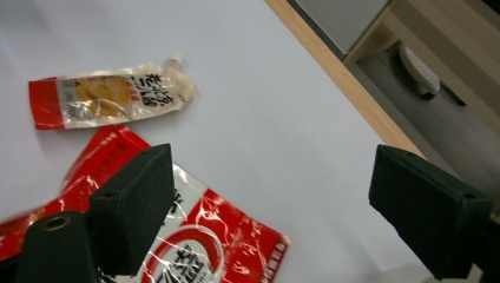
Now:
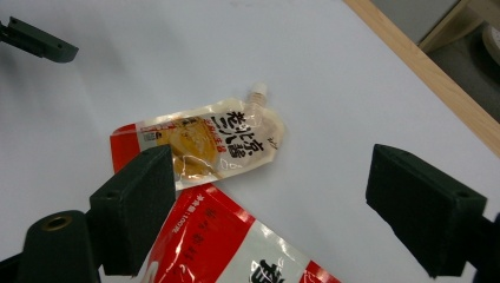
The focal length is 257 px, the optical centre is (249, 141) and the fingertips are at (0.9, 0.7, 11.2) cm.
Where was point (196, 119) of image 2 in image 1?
[115, 76]
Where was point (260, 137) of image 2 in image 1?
[172, 93]
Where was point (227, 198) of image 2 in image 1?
[137, 138]
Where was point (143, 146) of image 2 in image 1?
[61, 92]
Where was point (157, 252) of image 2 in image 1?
[70, 173]
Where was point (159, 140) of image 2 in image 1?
[78, 88]
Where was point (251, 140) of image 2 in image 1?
[164, 96]
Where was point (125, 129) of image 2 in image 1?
[46, 79]
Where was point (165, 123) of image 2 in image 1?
[86, 77]
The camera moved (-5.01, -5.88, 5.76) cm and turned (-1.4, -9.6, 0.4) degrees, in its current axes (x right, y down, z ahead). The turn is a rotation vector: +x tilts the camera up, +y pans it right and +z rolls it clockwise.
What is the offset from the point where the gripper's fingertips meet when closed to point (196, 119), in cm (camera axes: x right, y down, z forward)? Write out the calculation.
Same point in image 1: (115, 76)
Lens distortion: small
Without the rotation = (115, 76) rotated by (1.4, 9.6, -0.4) degrees = (165, 75)
Shift in y = 75 - 119 = -44 px
Pixels from centre = 75 - 141 = -66 px
Depth = (focal length * move down - pixels from centre * move ahead) / shift = (257 * (-5.88) - (-66) * 5.76) / (-44) = (-1511.16 - (-380.16)) / (-44) = -1131 / (-44) = 25.7 cm
Right of the camera = (x - centre x) * depth / focal length = (196 - 249) * 25.7 / 257 = -5.3 cm
Down from the camera = (y - centre y) * depth / focal length = (119 - 141) * 25.7 / 257 = -2.2 cm
From the fingertips = (right, down, depth) - fingertips = (-5.3, -2.2, 25.7) - (0.9, 0.7, 11.2) = (-6.2, -2.9, 14.5) cm
If I closed now, would that point be between the fingertips? no
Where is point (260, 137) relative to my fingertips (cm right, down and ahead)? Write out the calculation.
Same point in image 1: (172, 93)
Lens distortion: small
Without the rotation = (172, 93) rotated by (1.4, 9.6, -0.4) degrees = (216, 89)
Shift in y = 89 - 137 = -48 px
Pixels from centre = 89 - 141 = -52 px
Depth = (focal length * move down - pixels from centre * move ahead) / shift = (257 * (-5.88) - (-52) * 5.76) / (-48) = (-1511.16 - (-299.52)) / (-48) = -1211.64 / (-48) = 25.2 cm
Right of the camera = (x - centre x) * depth / focal length = (260 - 249) * 25.2 / 257 = 1.1 cm
Down from the camera = (y - centre y) * depth / focal length = (137 - 141) * 25.2 / 257 = -0.4 cm
From the fingertips = (right, down, depth) - fingertips = (1.1, -0.4, 25.2) - (0.9, 0.7, 11.2) = (0.2, -1.1, 14.0) cm
If I closed now, would that point be between the fingertips? no
